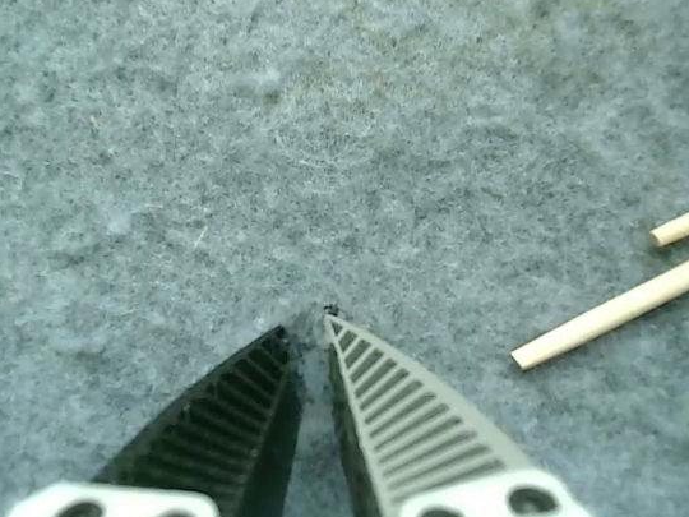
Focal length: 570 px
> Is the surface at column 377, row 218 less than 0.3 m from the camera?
yes
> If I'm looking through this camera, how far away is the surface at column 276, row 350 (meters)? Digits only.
0.121
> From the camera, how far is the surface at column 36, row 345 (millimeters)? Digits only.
139
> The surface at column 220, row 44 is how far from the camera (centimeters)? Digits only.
13.9
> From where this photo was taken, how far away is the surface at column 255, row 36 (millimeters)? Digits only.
138
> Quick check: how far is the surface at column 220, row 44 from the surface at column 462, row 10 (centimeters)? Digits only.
5.8
